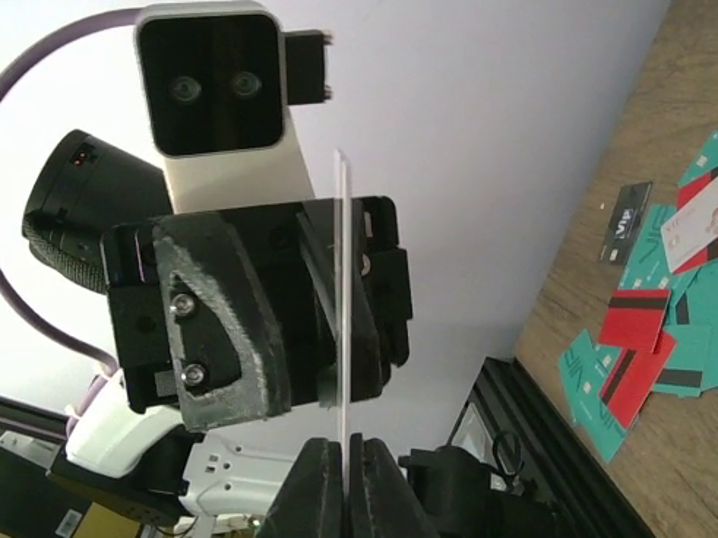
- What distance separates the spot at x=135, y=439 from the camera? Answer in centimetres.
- roughly 42.6 centimetres
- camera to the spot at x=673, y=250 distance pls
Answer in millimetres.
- roughly 492 millimetres
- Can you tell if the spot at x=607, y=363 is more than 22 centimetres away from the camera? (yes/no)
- yes
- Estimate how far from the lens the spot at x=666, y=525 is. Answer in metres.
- roughly 0.408 metres
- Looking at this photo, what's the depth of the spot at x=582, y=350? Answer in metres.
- roughly 0.578 metres
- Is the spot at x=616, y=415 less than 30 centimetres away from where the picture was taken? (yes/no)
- no
